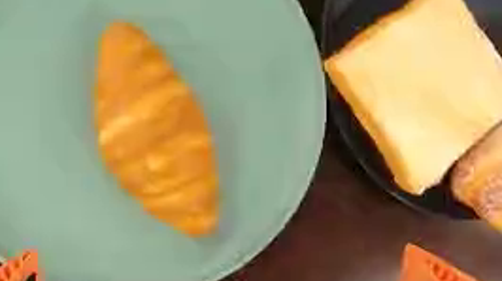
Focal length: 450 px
> How far off is the croissant at pixel (151, 123) from whoever took this picture? Answer in mm. Just the number.
259
> How much is the width of the croissant at pixel (151, 123)? Answer in mm. Just the number.
66
> Quick question, how long is the croissant at pixel (151, 123)? Answer in mm. Just the number.
121
